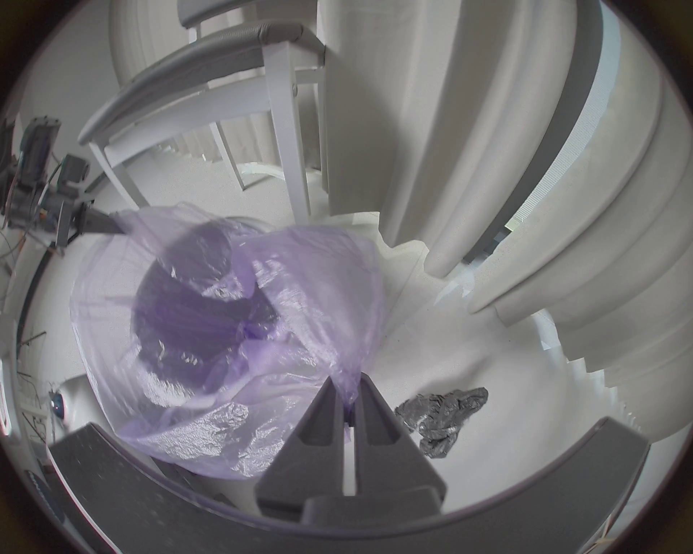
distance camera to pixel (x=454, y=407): 198 mm
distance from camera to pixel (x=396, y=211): 388 mm
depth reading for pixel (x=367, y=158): 378 mm
